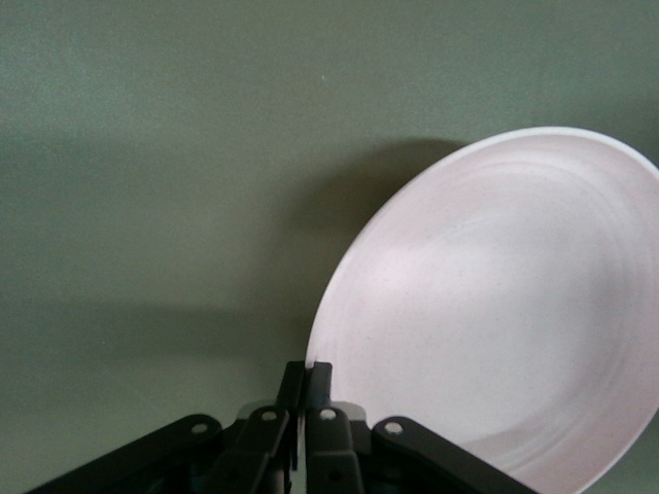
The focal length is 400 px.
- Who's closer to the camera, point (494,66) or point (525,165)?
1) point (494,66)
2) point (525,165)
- 2) point (525,165)
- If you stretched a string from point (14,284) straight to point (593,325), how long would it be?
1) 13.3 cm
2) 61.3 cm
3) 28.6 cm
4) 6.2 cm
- 3) 28.6 cm
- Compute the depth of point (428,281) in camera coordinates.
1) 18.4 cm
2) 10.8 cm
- 1) 18.4 cm
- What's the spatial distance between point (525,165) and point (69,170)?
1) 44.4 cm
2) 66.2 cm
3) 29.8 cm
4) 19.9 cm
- 4) 19.9 cm
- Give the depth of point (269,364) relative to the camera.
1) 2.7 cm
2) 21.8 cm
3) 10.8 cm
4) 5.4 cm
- 2) 21.8 cm
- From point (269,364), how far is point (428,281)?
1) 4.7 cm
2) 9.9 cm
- 2) 9.9 cm
